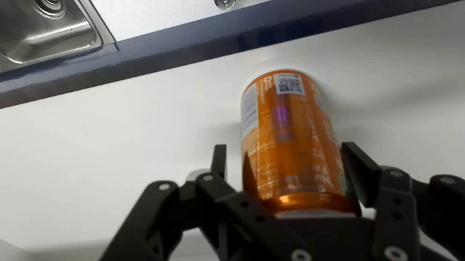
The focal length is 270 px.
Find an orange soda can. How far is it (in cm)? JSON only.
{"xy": [291, 134], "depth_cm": 13.9}
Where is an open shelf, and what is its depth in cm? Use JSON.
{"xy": [127, 145], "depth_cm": 22.9}
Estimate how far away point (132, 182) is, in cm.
26.8
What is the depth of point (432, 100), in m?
0.192
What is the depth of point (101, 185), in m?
0.273
